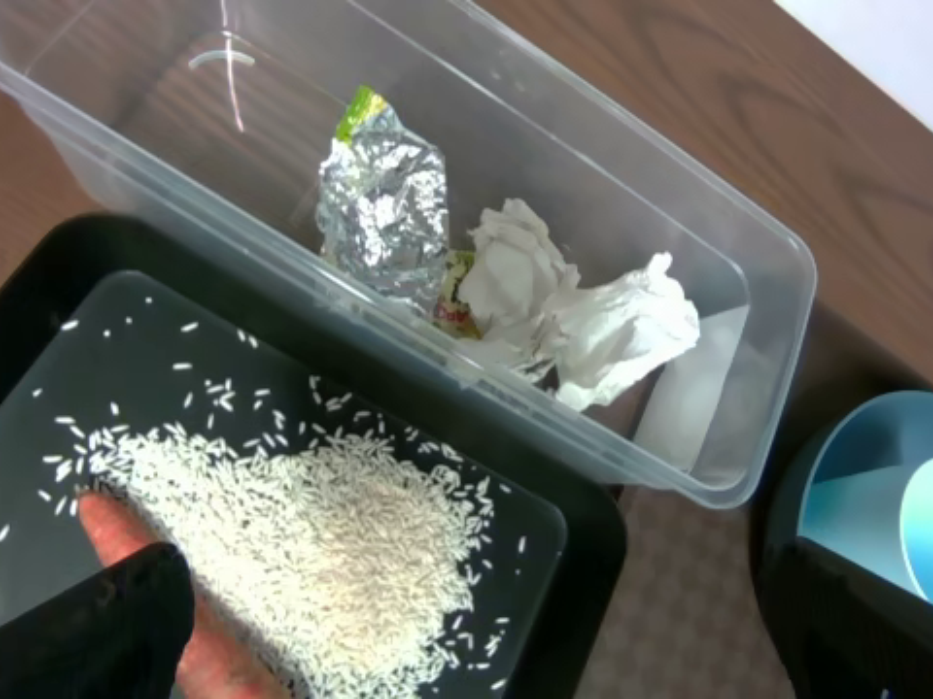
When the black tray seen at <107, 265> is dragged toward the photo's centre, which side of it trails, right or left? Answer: left
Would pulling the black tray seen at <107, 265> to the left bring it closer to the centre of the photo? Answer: no
